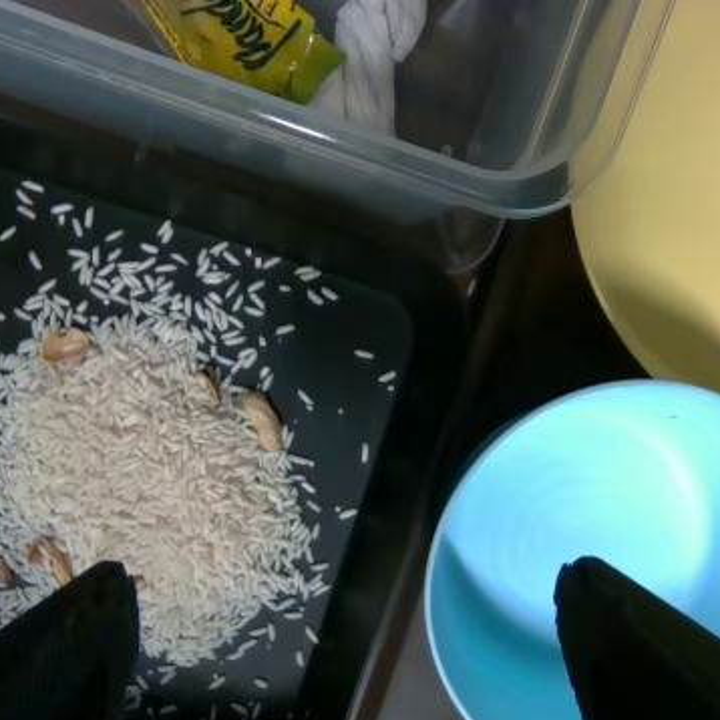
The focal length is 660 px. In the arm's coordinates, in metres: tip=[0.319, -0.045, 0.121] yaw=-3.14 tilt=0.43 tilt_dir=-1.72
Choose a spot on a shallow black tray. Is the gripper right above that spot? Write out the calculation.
Shallow black tray: pixel (125, 182)
Going straight down, the gripper lands at: (313, 449)
Gap right in the picture ~ -0.062 m
Gap up in the picture ~ 0.088 m
Picture right, in the arm's axes = (cos(yaw), sin(yaw)) = (cos(-3.14), sin(-3.14)) = (-1.000, -0.002)
Picture up, in the arm's axes = (-sin(yaw), cos(yaw)) = (0.002, -1.000)
Move = gap right * picture right + gap up * picture up = -0.062 * (-1.000, -0.002) + 0.088 * (0.002, -1.000) = (0.062, -0.088) m
New position = tip + move = (0.319, -0.045) + (0.062, -0.088) = (0.381, -0.133) m
Distance to move = sqrt(0.062**2 + (-0.088)**2) = 0.108 m
Lined up (within 0.02 m)? 0.108 >= 0.02, so no
